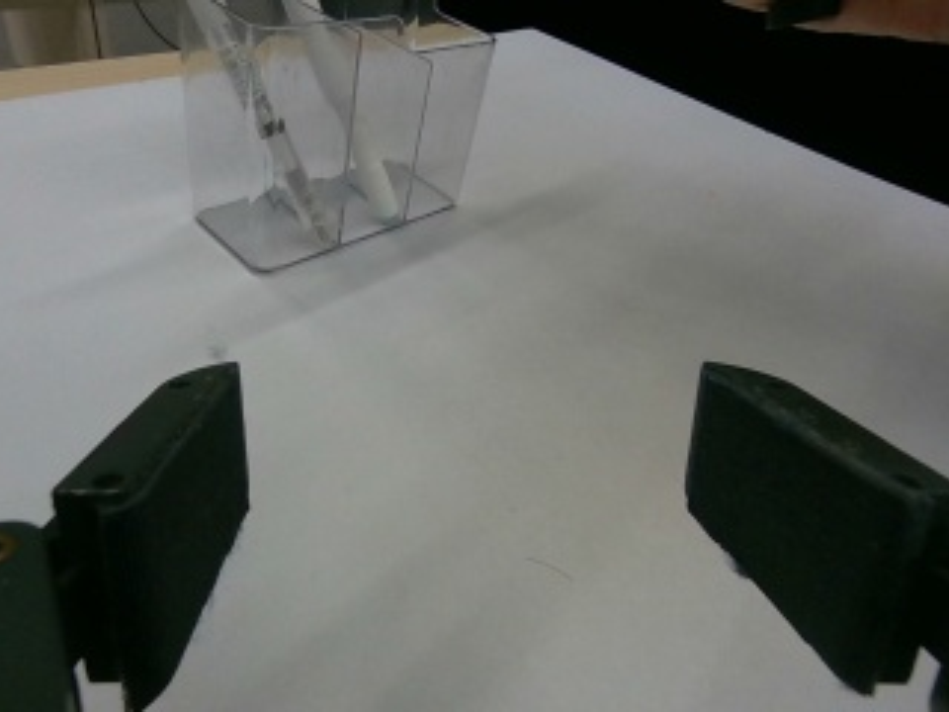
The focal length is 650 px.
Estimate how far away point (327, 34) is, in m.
0.23
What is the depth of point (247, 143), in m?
0.24
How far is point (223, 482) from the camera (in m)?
0.09
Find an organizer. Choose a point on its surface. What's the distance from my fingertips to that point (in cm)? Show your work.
Where the fingertips would meet: at (469, 399), depth ~ 11.4 cm
Organizer: at (333, 84), depth ~ 24.0 cm
Ahead = object depth - fingertip depth = 24.0 - 11.4 = 12.6 cm
Right of the fingertips ~ -4.0 cm
Down from the fingertips ~ -10.9 cm
Total distance = sqrt(ahead**2 + right**2 + down**2) = sqrt(12.6**2 + (-4.0)**2 + (-10.9)**2) = 17.1 cm
